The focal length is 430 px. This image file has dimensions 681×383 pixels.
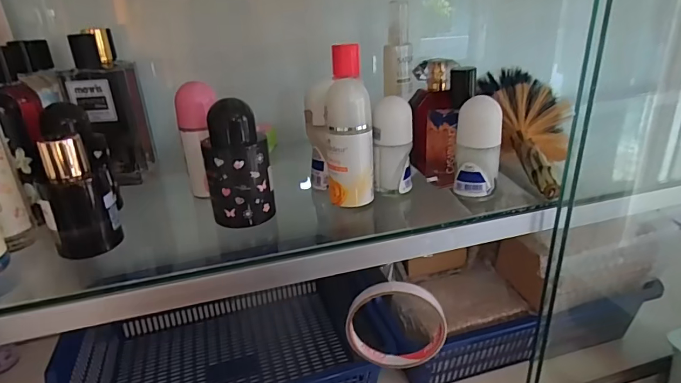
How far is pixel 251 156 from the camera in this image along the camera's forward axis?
34.5 cm

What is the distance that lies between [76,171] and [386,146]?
0.246 meters

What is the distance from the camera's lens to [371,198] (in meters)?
0.383

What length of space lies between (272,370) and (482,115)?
396 mm

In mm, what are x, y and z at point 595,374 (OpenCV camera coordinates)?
(295, 212, 495)

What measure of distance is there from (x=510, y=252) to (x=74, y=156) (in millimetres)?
459

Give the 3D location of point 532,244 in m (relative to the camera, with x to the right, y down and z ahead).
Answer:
(0.203, 0.056, 0.451)

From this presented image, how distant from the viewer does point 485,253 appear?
1.764ft

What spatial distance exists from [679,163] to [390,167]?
5.117 ft

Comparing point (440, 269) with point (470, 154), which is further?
point (440, 269)

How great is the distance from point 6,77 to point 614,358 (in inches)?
28.53

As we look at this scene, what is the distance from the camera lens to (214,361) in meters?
0.555

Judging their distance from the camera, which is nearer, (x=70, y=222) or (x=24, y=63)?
(x=70, y=222)

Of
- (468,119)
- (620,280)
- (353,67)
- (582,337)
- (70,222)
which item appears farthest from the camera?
(582,337)

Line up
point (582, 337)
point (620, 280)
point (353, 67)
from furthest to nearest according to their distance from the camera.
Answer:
point (582, 337), point (620, 280), point (353, 67)

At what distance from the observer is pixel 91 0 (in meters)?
0.745

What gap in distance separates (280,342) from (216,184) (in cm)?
31.6

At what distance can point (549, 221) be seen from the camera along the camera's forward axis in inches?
14.44

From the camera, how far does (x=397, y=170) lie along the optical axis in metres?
0.391

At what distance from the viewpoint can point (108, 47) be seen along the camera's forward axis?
451 mm

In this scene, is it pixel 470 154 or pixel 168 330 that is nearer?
pixel 470 154

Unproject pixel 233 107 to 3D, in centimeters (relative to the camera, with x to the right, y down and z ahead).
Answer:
(-8.5, -6.7, 34.1)

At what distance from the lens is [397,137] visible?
375mm
